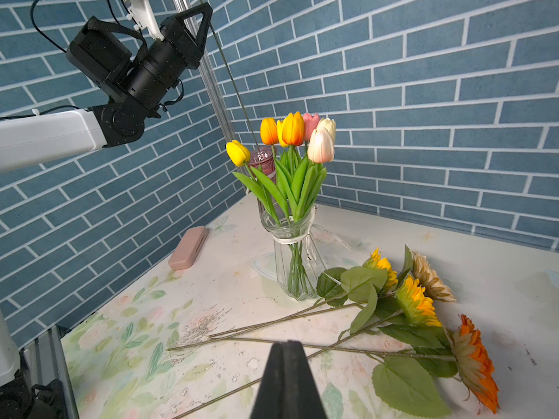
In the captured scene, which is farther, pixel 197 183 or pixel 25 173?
pixel 197 183

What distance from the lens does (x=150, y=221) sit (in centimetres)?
76.6

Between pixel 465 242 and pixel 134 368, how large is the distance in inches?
28.87

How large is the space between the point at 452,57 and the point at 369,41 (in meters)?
0.152

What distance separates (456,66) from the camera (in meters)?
0.418

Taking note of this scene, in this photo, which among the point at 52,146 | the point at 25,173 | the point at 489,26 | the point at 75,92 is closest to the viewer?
the point at 52,146

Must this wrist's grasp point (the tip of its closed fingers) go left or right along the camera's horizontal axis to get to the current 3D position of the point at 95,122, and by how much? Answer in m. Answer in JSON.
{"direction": "left", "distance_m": 0.275}

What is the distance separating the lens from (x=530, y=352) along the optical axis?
328 mm

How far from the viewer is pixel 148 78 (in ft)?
1.252

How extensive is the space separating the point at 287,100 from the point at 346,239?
39.5 centimetres

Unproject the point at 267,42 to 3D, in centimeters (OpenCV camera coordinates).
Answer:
(-3.1, -40.0, 61.9)

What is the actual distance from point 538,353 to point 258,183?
0.490 metres

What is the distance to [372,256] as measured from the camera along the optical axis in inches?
17.85

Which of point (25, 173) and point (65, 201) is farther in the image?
point (65, 201)

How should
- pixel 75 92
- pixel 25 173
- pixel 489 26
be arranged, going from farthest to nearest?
pixel 75 92 → pixel 25 173 → pixel 489 26

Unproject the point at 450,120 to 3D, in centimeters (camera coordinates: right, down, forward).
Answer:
(33.1, -16.0, 45.8)

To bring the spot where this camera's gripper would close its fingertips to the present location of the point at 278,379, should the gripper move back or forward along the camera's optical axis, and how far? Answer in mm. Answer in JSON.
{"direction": "back", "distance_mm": 21}

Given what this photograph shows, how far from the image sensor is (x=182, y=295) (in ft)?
1.968

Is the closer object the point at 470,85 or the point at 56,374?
the point at 470,85

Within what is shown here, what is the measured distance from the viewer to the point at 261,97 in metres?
0.732

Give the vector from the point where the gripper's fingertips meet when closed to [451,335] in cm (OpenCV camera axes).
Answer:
(24.7, 11.5, 23.9)

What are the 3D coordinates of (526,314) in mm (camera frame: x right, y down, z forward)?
(396, 157, 367)

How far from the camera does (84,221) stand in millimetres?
645

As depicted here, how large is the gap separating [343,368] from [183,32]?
570mm

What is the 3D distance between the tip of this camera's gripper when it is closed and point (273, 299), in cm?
44.5

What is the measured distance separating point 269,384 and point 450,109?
550mm

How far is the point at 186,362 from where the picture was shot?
1.483 feet
